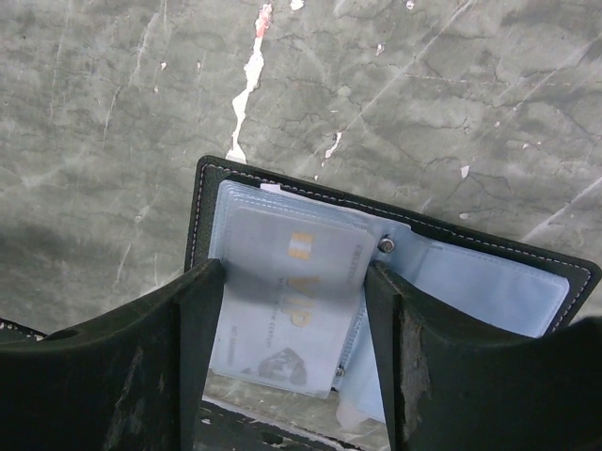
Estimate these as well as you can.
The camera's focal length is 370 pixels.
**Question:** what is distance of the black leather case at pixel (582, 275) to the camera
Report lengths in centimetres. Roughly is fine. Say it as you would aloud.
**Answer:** Fourteen centimetres

